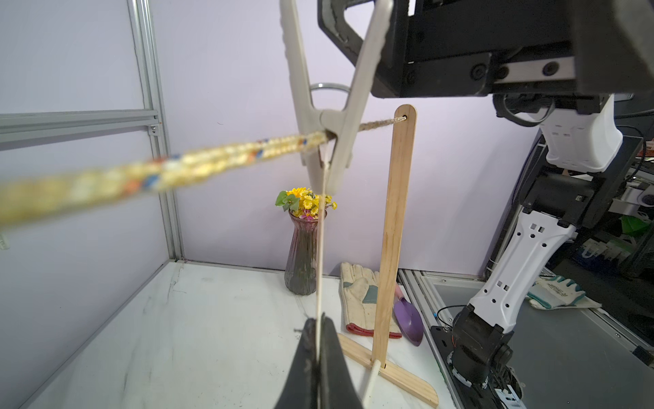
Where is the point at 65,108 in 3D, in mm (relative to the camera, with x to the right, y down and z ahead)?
(-438, -148, 391)

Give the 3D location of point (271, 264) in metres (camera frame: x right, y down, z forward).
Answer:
(-0.169, 0.199, 0.768)

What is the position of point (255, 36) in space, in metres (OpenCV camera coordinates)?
(-0.156, -0.364, 0.541)

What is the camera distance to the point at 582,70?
7.6 centimetres

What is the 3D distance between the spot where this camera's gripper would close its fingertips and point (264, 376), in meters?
0.44

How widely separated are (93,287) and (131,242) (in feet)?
0.39

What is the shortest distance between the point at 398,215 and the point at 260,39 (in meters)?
0.50

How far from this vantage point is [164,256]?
2.310ft

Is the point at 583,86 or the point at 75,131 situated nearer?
the point at 583,86

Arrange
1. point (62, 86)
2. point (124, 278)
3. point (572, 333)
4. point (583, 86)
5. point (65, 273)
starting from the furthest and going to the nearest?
point (572, 333), point (124, 278), point (65, 273), point (62, 86), point (583, 86)

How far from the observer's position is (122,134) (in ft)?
1.68

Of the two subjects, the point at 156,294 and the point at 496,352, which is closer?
the point at 496,352

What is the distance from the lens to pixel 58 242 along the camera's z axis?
40.3 centimetres

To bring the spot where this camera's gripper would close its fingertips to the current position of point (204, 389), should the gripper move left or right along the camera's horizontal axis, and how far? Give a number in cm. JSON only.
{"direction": "left", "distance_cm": 20.5}

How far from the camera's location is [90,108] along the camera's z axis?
0.43m

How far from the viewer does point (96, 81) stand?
1.447 feet

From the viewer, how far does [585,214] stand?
1.090ft

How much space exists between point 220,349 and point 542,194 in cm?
64.2

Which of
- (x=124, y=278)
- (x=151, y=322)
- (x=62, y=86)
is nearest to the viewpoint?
(x=62, y=86)

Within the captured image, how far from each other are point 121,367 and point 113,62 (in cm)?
55.7

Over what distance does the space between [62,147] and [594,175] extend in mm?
837

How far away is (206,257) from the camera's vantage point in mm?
762

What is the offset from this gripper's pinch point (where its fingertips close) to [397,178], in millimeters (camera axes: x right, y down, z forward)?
(107, -80, 229)

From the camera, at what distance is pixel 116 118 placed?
0.48m

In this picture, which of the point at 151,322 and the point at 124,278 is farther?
the point at 124,278

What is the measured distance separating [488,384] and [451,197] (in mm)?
422

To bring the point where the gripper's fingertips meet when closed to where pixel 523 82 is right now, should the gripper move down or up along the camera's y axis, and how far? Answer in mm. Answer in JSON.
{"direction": "up", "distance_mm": 109}
